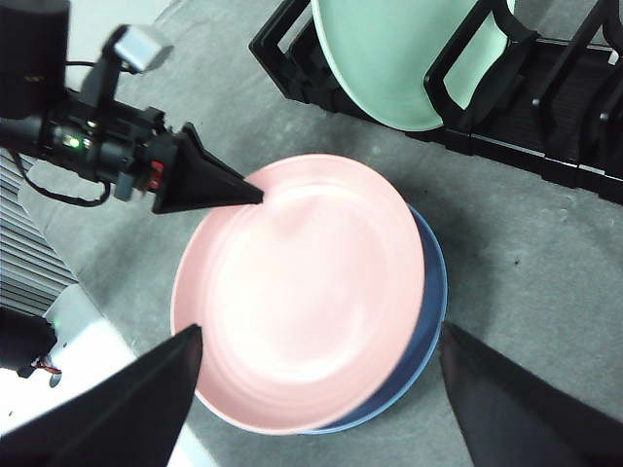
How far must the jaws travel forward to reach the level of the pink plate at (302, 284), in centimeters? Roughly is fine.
20 cm

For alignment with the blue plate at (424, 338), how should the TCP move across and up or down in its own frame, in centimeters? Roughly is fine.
7 cm right and 10 cm down

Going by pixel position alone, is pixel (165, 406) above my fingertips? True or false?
False

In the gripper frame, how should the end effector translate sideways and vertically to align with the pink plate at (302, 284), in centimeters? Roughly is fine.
1 cm left and 9 cm down

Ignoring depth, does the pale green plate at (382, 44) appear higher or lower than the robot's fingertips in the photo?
Higher

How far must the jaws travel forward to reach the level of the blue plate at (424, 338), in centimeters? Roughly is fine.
15 cm

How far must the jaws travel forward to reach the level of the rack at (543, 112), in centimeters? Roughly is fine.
19 cm

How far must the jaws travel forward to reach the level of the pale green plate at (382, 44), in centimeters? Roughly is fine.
26 cm

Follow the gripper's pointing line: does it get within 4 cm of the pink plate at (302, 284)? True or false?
False

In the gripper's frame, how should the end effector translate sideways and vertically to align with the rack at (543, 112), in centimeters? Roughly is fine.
14 cm right and 4 cm up

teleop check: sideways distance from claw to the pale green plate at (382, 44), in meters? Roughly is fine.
0.05 m right

